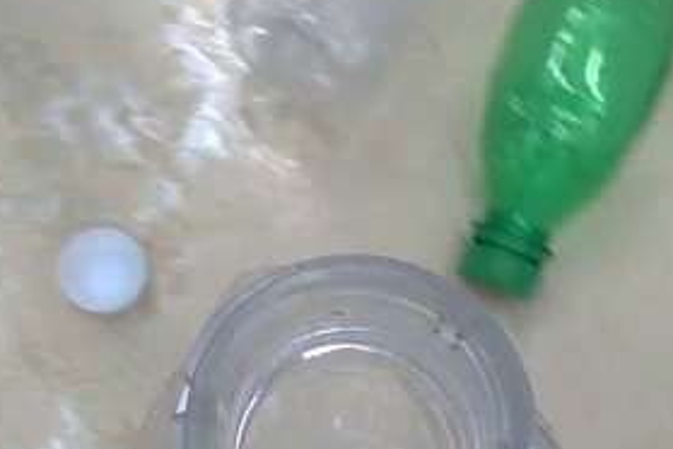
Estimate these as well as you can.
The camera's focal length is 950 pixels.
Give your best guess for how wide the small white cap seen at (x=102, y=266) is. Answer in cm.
Around 3.2 cm, I'd say.
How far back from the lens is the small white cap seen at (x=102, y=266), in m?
Depth: 0.345 m.
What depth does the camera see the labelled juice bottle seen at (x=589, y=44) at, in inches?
About 12.7 in.
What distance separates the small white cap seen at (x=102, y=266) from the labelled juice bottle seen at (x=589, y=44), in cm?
The distance is about 18.8 cm.
